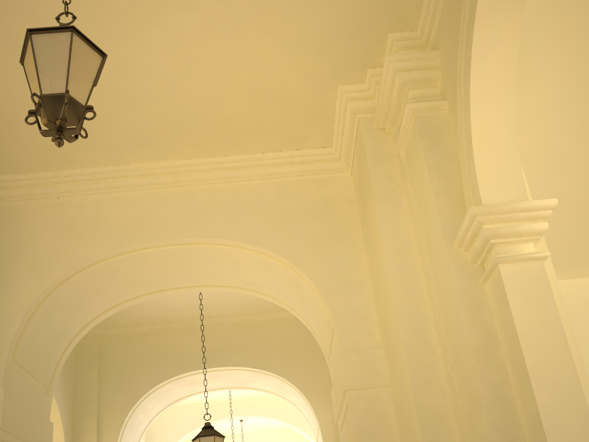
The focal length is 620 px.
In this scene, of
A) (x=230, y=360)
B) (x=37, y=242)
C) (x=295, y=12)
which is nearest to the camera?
(x=295, y=12)

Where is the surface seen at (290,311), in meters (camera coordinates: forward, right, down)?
(8.31, -0.05, 1.21)

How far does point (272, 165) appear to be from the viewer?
7.79 m

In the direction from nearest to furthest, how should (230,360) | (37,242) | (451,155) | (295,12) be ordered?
1. (451,155)
2. (295,12)
3. (37,242)
4. (230,360)

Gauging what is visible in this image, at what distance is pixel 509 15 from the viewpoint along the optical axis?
4943 millimetres

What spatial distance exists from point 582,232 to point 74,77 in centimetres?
927

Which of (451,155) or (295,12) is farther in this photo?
(295,12)

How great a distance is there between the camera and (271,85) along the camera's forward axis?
270 inches

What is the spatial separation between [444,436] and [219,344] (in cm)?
683

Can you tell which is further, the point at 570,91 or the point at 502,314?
the point at 570,91

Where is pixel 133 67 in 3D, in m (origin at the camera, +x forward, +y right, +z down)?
(6.46, -1.59, -1.49)

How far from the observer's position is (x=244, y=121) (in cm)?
728

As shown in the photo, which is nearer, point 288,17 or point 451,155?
point 451,155

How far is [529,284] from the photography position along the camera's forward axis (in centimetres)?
466

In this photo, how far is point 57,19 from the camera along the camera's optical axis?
4.02 metres

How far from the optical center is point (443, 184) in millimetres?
5585

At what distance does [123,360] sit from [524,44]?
27.2ft

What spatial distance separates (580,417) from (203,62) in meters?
4.74

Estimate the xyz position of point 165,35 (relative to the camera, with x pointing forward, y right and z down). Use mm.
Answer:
(6194, -1209, -1713)

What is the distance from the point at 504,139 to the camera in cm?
513

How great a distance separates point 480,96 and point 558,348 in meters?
2.07

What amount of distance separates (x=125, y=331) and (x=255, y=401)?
5.69 metres

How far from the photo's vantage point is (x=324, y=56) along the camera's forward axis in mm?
6622
